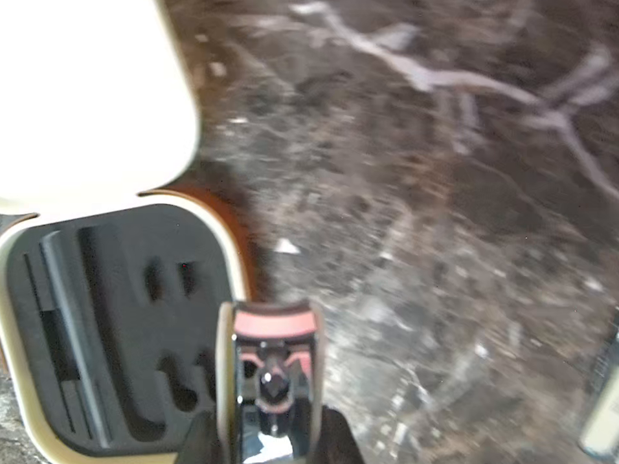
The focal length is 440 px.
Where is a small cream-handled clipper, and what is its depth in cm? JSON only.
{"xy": [269, 353], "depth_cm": 7.7}
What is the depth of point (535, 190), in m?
0.157
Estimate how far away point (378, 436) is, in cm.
18.1
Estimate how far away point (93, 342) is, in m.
0.182
